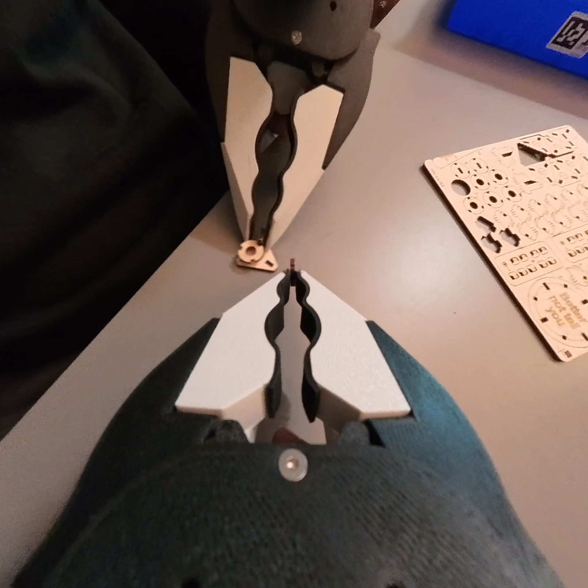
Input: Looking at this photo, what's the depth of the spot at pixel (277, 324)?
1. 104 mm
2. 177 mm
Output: 1.
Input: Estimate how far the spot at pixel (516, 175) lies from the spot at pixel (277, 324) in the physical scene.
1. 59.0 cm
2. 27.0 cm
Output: 2.
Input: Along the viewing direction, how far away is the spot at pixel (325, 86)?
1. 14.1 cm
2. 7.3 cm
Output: 1.
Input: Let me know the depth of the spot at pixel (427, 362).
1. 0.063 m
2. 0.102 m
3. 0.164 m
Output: 3.
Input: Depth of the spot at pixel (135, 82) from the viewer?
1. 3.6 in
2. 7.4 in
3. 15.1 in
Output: 2.
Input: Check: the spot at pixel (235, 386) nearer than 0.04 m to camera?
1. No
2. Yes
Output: 1.
